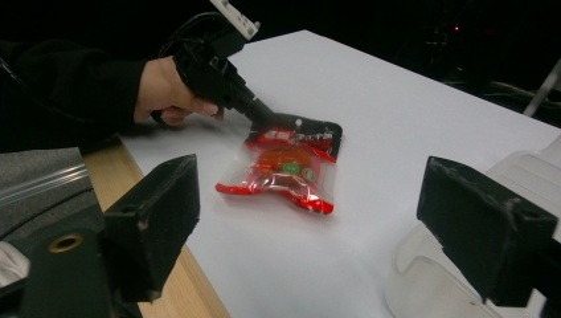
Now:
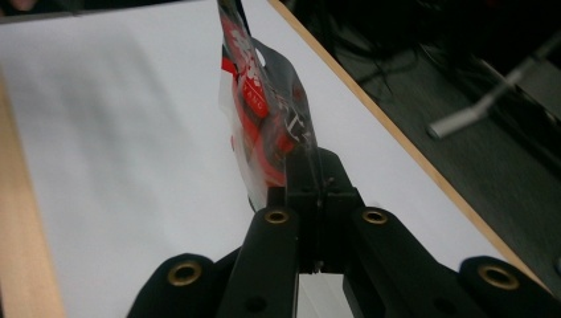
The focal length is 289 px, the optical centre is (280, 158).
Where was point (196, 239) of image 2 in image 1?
[355, 221]
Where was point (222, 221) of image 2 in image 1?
[375, 200]
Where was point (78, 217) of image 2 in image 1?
[214, 217]
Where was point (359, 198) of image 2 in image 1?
on the gripper
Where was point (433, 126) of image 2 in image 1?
hidden
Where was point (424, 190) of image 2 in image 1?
out of view
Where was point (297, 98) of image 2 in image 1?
moved
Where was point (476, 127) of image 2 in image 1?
hidden
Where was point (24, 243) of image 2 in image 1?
hidden
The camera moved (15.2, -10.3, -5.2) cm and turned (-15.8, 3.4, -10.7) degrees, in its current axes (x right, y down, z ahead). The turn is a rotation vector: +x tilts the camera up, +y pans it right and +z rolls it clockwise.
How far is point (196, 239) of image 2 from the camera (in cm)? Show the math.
Match in image 1: (355, 221)
Lens distortion: small
Without the rotation = (355, 221) rotated by (15.8, -3.4, 10.7) degrees = (330, 151)
Parallax in x = 330 - 196 = 134 px
Pixels from centre = 330 - 280 = 50 px
Depth = (focal length * move right - pixels from centre * move ahead) / parallax = (289 * 15.2 - 50 * (-5.2)) / 134 = (4392.8 - (-260)) / 134 = 4652.8 / 134 = 34.7 cm
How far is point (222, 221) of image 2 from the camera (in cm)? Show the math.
Match in image 1: (375, 200)
Lens distortion: small
Without the rotation = (375, 200) rotated by (15.8, -3.4, 10.7) degrees = (354, 135)
Parallax in x = 354 - 222 = 132 px
Pixels from centre = 354 - 280 = 74 px
Depth = (focal length * move right - pixels from centre * move ahead) / parallax = (289 * 15.2 - 74 * (-5.2)) / 132 = (4392.8 - (-384.8)) / 132 = 4777.6 / 132 = 36.2 cm
